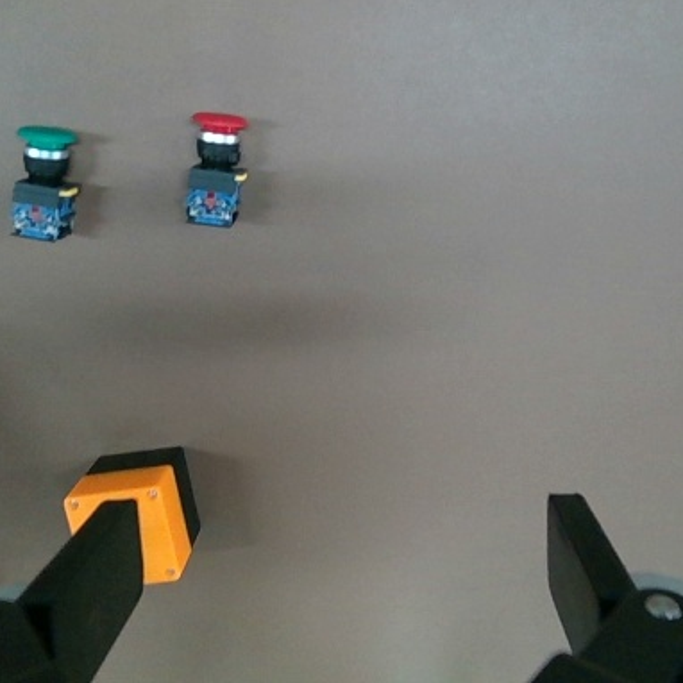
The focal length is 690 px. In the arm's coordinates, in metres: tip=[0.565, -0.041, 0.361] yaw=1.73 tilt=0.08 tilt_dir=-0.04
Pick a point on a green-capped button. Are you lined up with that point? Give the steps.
Green-capped button: pixel (38, 136)
Going straight down, the gripper lands at: (378, 243)
Error right in the image ~ -0.232 m
Error up in the image ~ 0.083 m
Image right, in the arm's axes = (cos(yaw), sin(yaw)) = (cos(1.73), sin(1.73)) = (-0.159, 0.987)
Image up, in the arm's axes = (-sin(yaw), cos(yaw)) = (-0.987, -0.159)
Move = error right * image right + error up * image up = -0.232 * (-0.159, 0.987) + 0.083 * (-0.987, -0.159) = (-0.045, -0.242) m
New position = tip + move = (0.565, -0.041) + (-0.045, -0.242) = (0.520, -0.283) m
Distance to move = sqrt((-0.045)**2 + (-0.242)**2) = 0.246 m
Lined up (within 0.02 m)? 0.246 >= 0.02, so no
